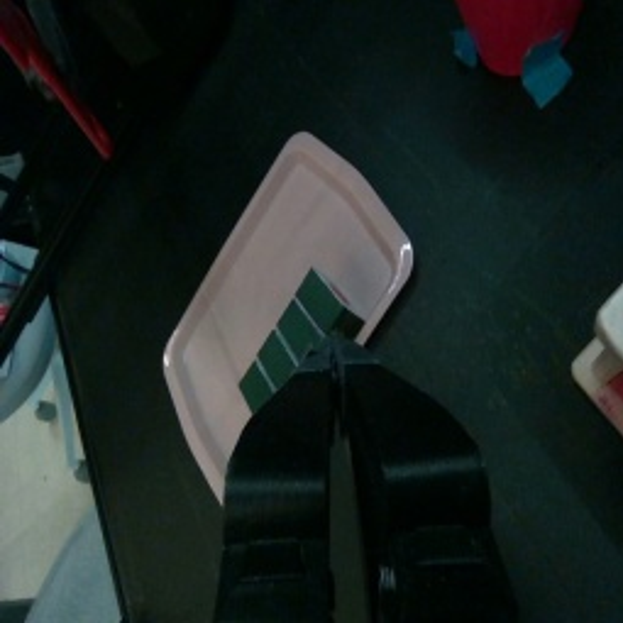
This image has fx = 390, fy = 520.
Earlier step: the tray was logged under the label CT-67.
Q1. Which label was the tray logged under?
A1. CT-67

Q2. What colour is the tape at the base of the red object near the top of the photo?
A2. The tape is blue.

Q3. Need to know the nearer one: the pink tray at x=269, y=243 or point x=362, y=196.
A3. point x=362, y=196

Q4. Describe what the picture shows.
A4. A dark gripper reaches over a pale pink tray holding a green item with thin white lines, on a dark tabletop in a dimly lit room.

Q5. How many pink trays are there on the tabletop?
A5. Just one.

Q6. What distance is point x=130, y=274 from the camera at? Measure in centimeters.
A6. 43.8

